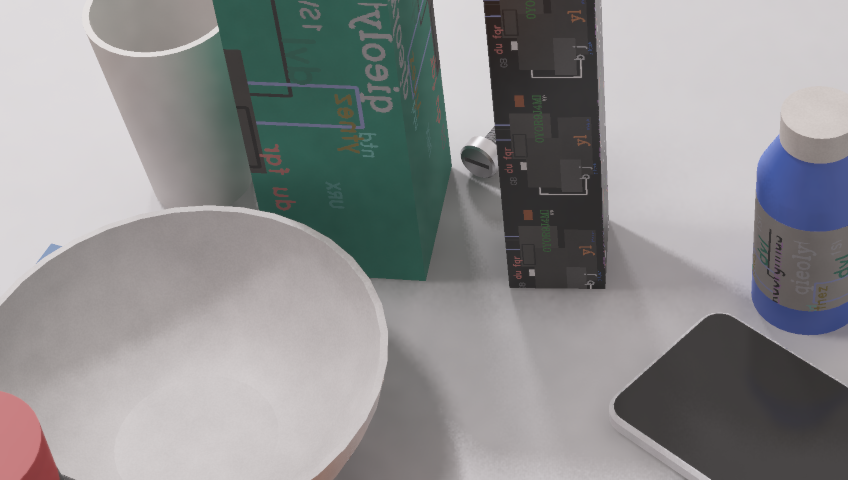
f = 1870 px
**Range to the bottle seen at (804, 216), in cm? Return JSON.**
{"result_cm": 73}

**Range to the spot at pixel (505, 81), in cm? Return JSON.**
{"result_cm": 72}

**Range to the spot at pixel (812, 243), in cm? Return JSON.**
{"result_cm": 74}

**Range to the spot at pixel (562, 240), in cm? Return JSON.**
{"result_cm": 78}

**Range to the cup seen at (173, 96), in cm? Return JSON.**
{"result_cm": 80}

